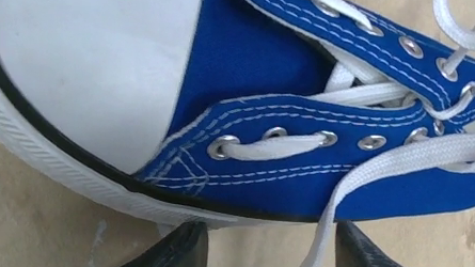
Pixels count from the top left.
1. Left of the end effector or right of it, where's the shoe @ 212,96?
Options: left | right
left
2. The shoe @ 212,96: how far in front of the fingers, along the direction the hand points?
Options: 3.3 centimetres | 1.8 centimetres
1.8 centimetres
